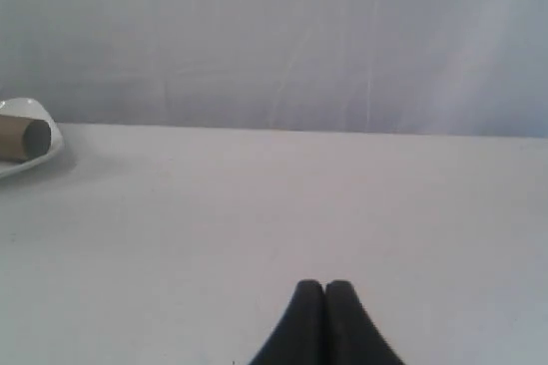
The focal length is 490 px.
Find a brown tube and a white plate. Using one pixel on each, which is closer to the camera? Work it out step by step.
Brown tube: pixel (25, 137), depth ≈ 53.0 cm
White plate: pixel (21, 107), depth ≈ 66.2 cm
Comparison: 53.0 < 66.2
Closer to the camera: brown tube
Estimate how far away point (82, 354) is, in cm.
32.5
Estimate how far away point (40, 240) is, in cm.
43.7
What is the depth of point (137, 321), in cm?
35.5
